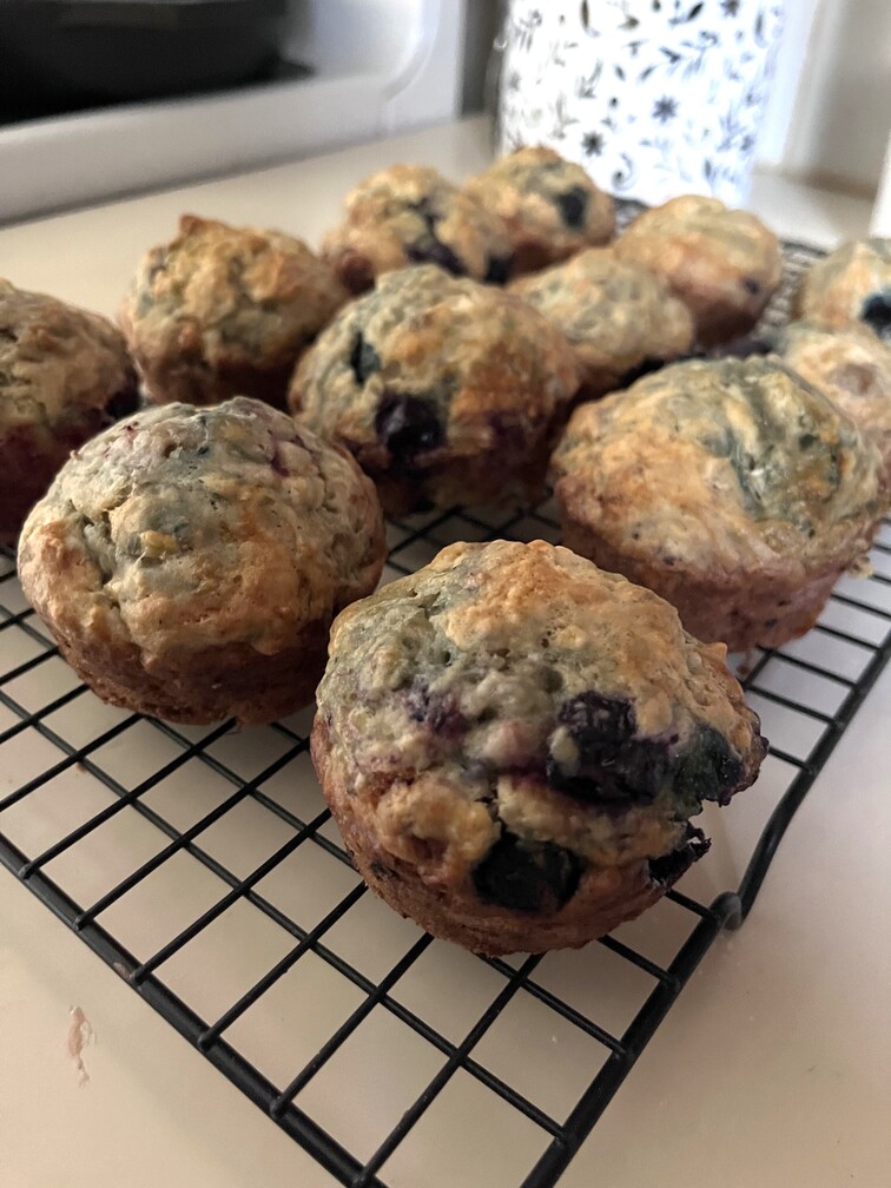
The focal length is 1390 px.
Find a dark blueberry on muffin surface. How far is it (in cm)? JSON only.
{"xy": [528, 875], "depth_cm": 21.8}
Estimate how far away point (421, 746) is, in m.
0.223
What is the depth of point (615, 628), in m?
0.231
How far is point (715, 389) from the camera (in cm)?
30.1
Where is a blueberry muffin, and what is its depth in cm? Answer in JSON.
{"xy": [523, 744], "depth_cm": 21.9}
